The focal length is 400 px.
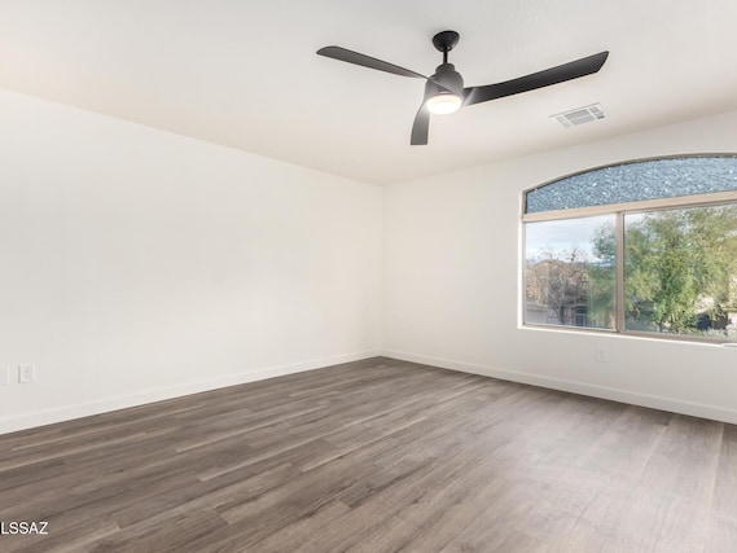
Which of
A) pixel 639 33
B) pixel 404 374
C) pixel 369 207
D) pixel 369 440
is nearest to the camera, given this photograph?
pixel 639 33

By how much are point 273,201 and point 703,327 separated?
14.5 feet

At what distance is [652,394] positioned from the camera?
377 cm

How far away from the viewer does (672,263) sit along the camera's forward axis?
3.81m

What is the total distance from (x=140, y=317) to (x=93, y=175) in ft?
4.29

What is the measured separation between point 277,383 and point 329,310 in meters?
1.29

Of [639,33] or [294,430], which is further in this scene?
[294,430]

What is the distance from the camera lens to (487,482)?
7.64ft

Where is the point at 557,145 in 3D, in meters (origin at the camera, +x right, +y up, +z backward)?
(1.96, 1.36, -4.22)

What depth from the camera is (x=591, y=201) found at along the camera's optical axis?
426 cm

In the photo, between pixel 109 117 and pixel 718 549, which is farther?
pixel 109 117

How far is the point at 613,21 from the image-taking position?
87.2 inches

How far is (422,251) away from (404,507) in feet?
12.5

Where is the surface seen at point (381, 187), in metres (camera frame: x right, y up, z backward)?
(0.19, 1.35, -5.99)

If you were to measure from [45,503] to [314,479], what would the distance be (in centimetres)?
140

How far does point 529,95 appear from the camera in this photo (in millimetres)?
3043

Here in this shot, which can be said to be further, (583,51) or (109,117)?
(109,117)

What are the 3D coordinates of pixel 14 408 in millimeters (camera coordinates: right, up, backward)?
(-2704, -1010, -2904)

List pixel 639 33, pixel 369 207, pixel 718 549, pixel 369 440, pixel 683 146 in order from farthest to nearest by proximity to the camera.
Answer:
pixel 369 207, pixel 683 146, pixel 369 440, pixel 639 33, pixel 718 549

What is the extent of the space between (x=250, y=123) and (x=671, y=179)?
12.8 feet

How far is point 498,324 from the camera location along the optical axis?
4.78 m

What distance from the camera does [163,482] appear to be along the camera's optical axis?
223 centimetres

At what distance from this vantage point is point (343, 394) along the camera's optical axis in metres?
3.99
